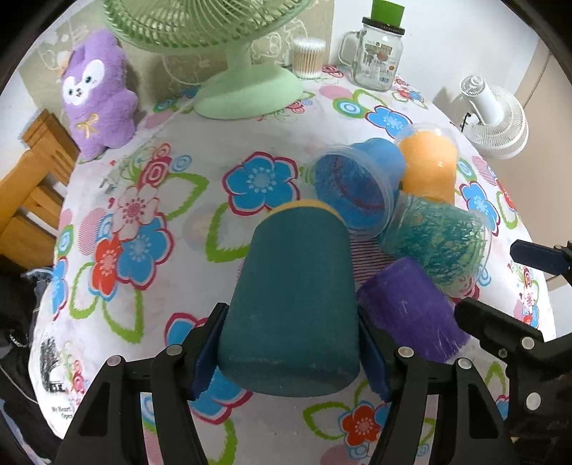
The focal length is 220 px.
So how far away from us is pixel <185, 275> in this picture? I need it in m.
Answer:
0.175m.
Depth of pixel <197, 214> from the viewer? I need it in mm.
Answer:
198mm.
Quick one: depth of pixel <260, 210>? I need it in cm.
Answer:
19.9cm.
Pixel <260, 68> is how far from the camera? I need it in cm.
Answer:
28.1cm.
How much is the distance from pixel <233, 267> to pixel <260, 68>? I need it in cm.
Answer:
34.2cm.
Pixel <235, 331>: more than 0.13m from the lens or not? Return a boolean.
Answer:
False
